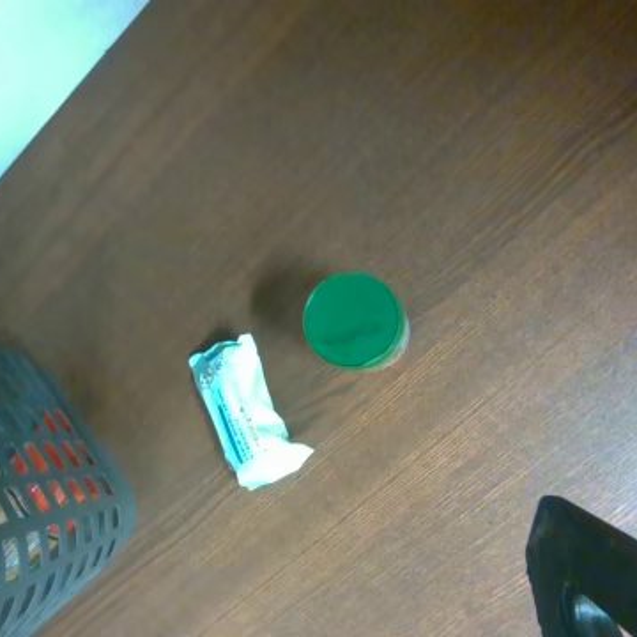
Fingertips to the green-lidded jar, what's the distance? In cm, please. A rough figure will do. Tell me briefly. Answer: Roughly 31 cm.
